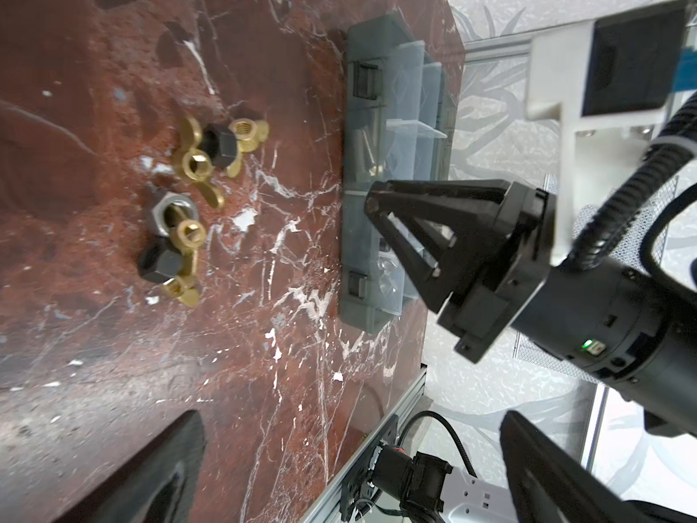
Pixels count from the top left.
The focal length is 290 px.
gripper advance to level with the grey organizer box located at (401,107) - 30.2 cm
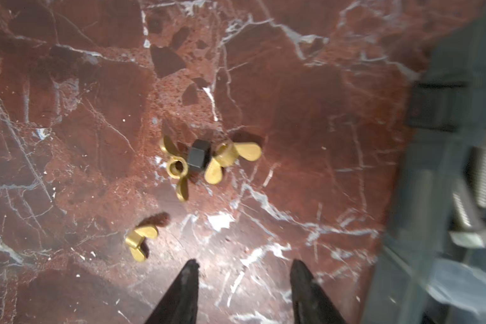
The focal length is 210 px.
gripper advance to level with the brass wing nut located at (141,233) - 6.3 cm
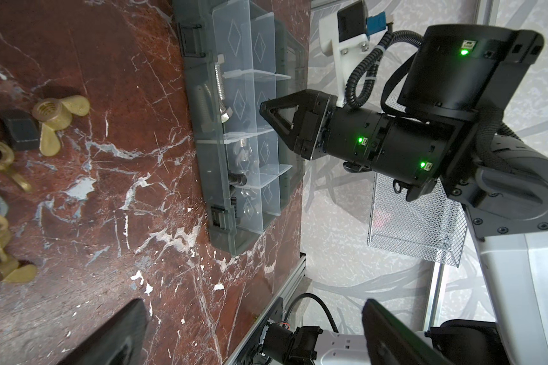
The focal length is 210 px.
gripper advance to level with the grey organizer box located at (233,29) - 25.1 cm
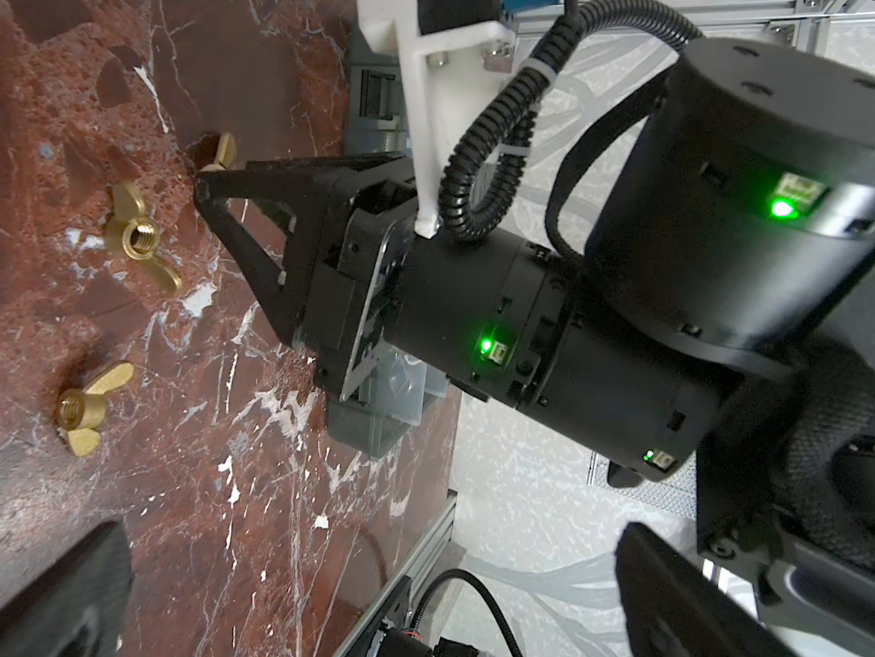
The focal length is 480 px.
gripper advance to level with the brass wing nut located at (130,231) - 11.6 cm
